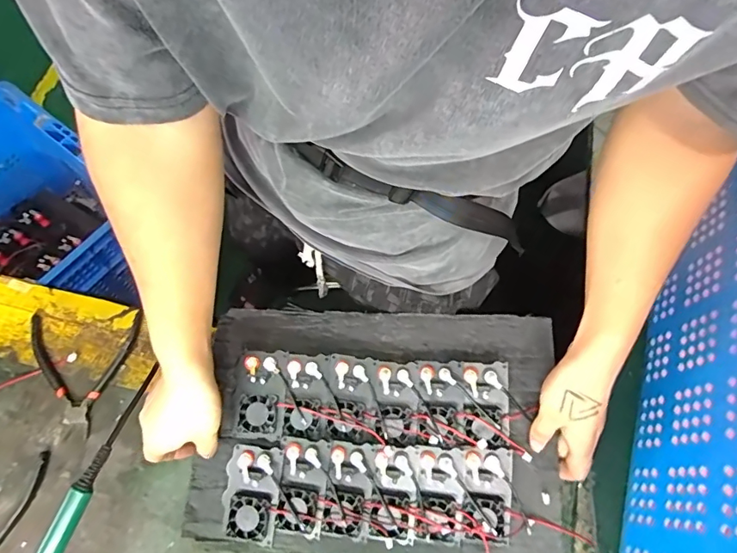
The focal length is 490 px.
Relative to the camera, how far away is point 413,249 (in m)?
0.470

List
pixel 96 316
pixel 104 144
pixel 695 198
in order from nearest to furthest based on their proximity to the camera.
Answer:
pixel 104 144
pixel 695 198
pixel 96 316

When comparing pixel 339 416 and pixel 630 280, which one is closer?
pixel 630 280

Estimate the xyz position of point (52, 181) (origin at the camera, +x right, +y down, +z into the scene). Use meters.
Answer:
(-0.696, -0.209, 1.051)

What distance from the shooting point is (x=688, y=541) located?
42.1 centimetres

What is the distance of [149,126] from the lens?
0.311m

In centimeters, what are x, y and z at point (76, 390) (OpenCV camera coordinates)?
(-33.8, 13.1, 56.3)

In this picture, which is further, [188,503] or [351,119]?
[188,503]

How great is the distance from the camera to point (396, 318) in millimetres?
585

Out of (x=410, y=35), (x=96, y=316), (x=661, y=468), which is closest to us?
(x=410, y=35)

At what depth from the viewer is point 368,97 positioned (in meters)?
0.259

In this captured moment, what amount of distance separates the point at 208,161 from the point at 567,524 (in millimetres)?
502

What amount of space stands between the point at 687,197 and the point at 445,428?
0.312 metres

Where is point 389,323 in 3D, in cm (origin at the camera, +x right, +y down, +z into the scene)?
(2.4, 5.5, 58.4)

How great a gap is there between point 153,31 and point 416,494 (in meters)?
0.463

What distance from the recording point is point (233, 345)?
58.0cm

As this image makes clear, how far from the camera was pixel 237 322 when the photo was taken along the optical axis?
1.930ft

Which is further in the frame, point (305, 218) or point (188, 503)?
point (188, 503)

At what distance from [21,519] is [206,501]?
186 millimetres

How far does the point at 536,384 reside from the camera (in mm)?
536

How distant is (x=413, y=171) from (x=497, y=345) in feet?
0.886

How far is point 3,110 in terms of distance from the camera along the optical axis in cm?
89.1

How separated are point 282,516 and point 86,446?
228 millimetres
